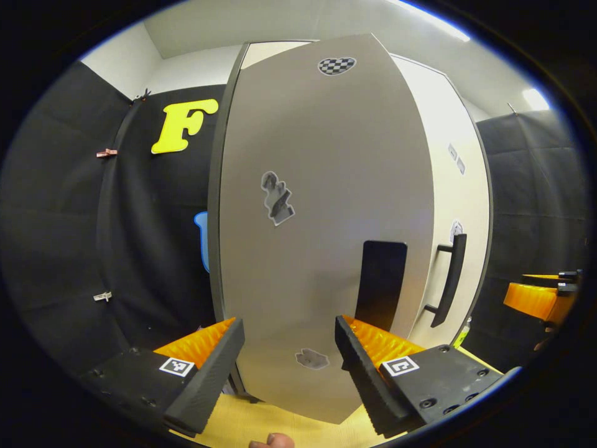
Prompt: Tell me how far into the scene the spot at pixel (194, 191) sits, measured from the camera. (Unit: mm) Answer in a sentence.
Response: The spot at pixel (194, 191) lies at roughly 720 mm from the camera.

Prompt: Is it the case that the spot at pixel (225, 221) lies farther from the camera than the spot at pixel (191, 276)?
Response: No

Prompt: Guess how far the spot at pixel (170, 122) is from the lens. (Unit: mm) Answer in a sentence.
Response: The picture puts the spot at pixel (170, 122) at a depth of 671 mm.

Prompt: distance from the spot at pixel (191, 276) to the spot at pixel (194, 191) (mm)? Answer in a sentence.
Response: The distance of the spot at pixel (191, 276) from the spot at pixel (194, 191) is about 406 mm.

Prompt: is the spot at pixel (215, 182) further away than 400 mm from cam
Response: No

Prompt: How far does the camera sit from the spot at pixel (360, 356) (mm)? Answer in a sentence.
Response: Judging by eye, the spot at pixel (360, 356) is 80 mm from the camera.

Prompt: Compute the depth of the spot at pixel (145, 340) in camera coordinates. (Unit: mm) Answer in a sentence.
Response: From the viewpoint of this photo, the spot at pixel (145, 340) is 617 mm away.

